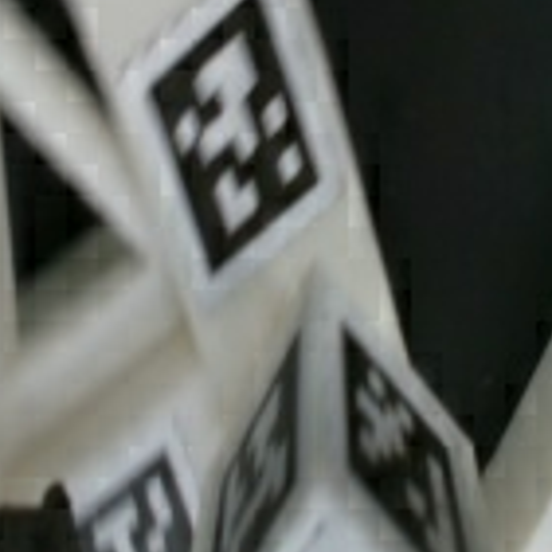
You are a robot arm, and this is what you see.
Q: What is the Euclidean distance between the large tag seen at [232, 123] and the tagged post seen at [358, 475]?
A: 0.039 m
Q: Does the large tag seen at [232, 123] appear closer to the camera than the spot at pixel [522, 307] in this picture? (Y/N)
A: Y
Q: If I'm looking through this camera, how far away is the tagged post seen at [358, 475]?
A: 0.072 m from the camera.
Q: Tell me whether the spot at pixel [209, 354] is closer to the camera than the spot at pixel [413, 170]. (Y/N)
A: Y
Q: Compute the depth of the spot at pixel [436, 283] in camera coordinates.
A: About 0.211 m from the camera.
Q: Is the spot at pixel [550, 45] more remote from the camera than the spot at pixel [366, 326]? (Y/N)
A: Y
